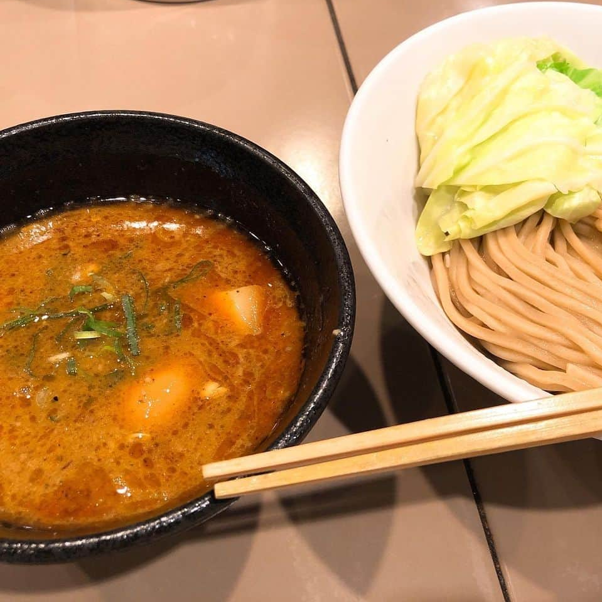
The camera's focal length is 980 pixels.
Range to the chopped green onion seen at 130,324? 33.7 centimeters
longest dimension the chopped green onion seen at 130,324 2.2 centimeters
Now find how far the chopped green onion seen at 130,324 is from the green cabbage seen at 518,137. 15.8 centimeters
